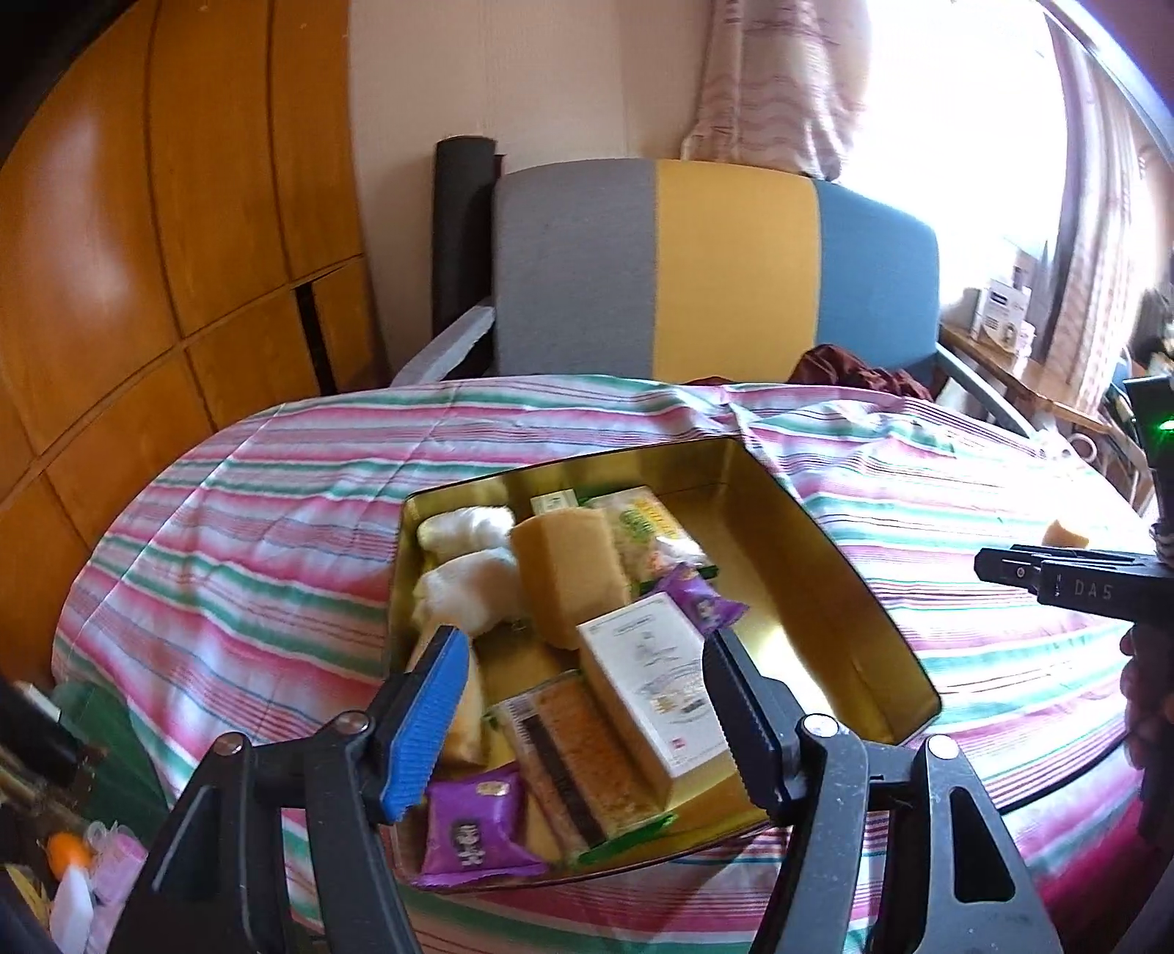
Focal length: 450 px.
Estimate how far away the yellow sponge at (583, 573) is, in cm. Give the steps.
True span ≈ 5.8 cm
Endpoints: (525, 592), (619, 562)
Span in pixels = √((619 − 525)² + (592 − 562)²) = 99 px
Distance from the camera = focal length × true span / span in pixels = 450 × 5.8 / 99 = 26.4 cm
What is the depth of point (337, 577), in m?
0.331
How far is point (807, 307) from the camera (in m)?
0.856
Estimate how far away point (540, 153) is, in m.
0.924
